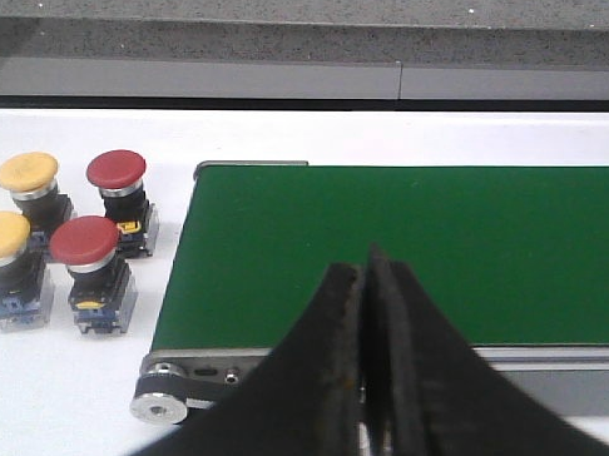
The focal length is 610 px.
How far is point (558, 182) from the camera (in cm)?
43.3
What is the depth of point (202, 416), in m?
0.066
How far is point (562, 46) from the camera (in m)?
0.570
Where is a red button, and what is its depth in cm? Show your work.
Location: (117, 169)
Edge pixels: (87, 169), (144, 169)
Apparent size = 144 - 87 = 57 px
Actual size: about 3.7 cm
Depth = focal length * actual size / apparent size = 610 * 3.7 / 57 = 39.6 cm
